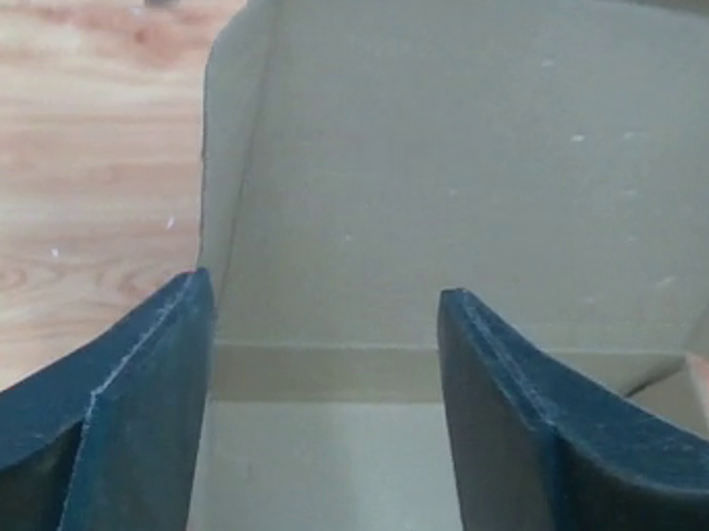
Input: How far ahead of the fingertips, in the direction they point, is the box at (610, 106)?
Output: Around 15 centimetres to go.
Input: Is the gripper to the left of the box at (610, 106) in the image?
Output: Yep.
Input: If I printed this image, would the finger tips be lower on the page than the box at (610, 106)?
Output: Yep.
